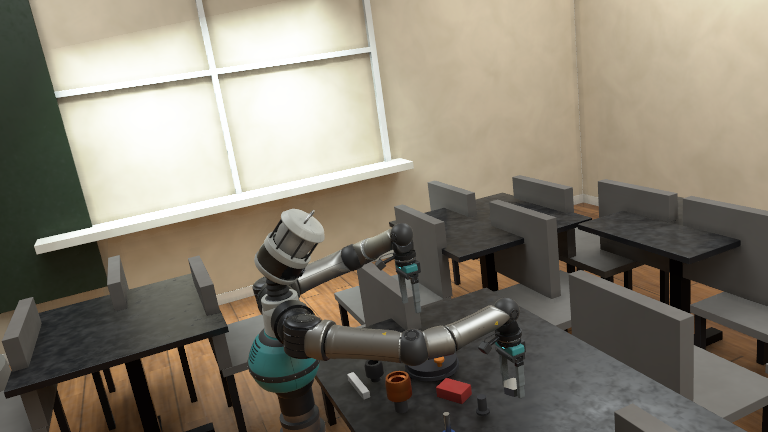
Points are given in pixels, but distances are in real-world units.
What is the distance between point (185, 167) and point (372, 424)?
10.529 feet

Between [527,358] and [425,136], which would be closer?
[527,358]

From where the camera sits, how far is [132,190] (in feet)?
14.246

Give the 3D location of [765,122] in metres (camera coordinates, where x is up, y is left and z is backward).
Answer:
(0.648, -2.645, -4.158)

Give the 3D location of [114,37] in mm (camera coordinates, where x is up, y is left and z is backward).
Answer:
(1221, 1843, -4102)

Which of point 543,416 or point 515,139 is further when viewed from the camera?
point 515,139

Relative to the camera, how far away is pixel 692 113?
4674 mm

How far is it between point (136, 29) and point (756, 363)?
14.050 ft

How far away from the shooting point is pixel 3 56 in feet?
12.532

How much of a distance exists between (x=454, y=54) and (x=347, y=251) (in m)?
3.614

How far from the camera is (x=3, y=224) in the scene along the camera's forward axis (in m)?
4.005

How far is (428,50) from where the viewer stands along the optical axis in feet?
16.601

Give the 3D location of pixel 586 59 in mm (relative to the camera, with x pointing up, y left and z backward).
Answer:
(1455, -1883, -5576)

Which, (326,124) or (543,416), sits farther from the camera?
(326,124)

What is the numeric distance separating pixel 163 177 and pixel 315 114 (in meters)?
1.252

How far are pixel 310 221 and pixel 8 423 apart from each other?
1934 mm

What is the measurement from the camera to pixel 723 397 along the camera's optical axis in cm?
209.9

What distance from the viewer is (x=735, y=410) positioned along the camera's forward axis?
2025 mm

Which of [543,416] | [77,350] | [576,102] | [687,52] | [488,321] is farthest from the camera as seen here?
[576,102]

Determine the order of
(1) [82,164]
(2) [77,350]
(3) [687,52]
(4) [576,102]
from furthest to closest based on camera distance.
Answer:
1. (4) [576,102]
2. (3) [687,52]
3. (1) [82,164]
4. (2) [77,350]

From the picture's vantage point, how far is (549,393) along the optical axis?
1.789 metres

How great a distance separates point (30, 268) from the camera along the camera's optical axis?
4123 millimetres

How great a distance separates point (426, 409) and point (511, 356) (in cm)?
38.1
